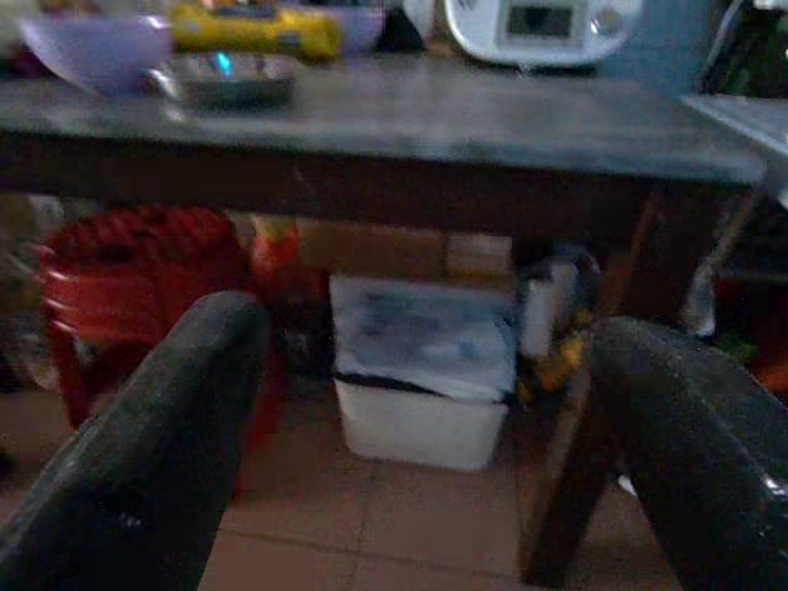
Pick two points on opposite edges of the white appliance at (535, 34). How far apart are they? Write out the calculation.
Real size ≈ 24.9 cm
Opposite edges: (452, 34), (629, 34)
Size in the image = 629 - 452 = 177 px
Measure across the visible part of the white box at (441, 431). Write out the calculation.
Real size ≈ 28.7 cm
Opposite edges: (343, 416), (496, 440)
Size in the image = sqrt((496 - 343)^2 + (440 - 416)^2) = 155 px
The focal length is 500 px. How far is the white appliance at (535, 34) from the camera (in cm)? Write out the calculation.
Distance from the camera = focal length * real size / size in the image = 500 * 24.9 / 177 = 70.3 cm
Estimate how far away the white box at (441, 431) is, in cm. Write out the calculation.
Distance from the camera = focal length * real size / size in the image = 500 * 28.7 / 155 = 92.6 cm
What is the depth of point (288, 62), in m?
0.54
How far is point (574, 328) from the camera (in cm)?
92.9
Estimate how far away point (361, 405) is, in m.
0.90
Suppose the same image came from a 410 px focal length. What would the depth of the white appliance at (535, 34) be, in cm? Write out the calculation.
Distance from the camera = focal length * real size / size in the image = 410 * 24.9 / 177 = 57.7 cm
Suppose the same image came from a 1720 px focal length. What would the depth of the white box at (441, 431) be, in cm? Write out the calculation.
Distance from the camera = focal length * real size / size in the image = 1720 * 28.7 / 155 = 318.5 cm
